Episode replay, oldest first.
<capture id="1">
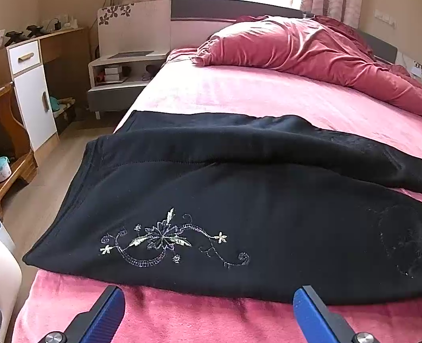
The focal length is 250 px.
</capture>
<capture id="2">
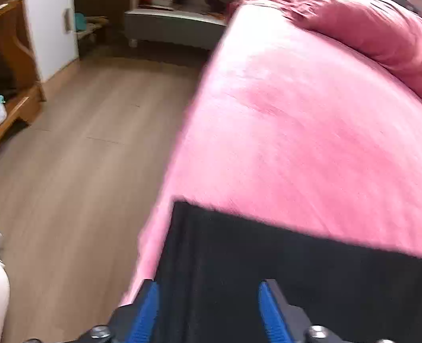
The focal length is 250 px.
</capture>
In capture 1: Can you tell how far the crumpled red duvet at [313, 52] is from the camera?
39.4 inches
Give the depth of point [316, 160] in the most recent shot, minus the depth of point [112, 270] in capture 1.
1.3 inches
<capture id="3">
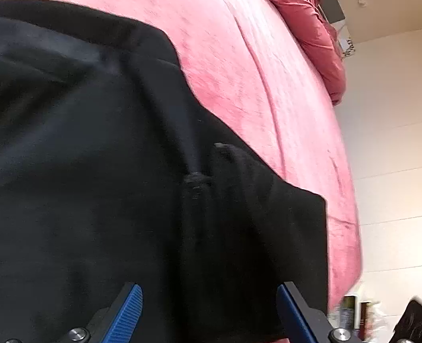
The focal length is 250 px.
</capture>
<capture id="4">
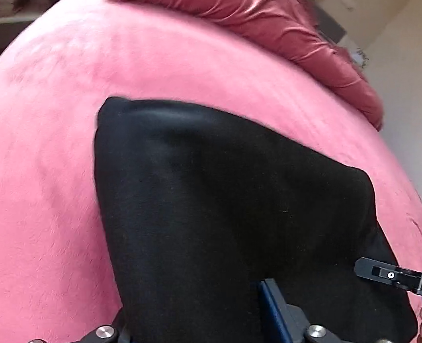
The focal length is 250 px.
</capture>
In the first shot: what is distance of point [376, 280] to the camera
8.3 inches
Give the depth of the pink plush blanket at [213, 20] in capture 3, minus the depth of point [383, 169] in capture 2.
3.2 inches
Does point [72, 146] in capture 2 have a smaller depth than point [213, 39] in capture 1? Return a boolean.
true
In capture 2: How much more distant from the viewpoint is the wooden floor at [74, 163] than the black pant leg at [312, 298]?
23.3 inches
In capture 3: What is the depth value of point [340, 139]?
49.6 inches
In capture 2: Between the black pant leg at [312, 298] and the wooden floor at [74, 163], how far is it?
31.9 inches
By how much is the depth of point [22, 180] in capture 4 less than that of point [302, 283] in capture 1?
2.3 inches
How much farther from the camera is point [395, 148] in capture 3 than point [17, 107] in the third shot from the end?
33.0 inches
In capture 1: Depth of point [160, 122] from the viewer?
18.8 inches
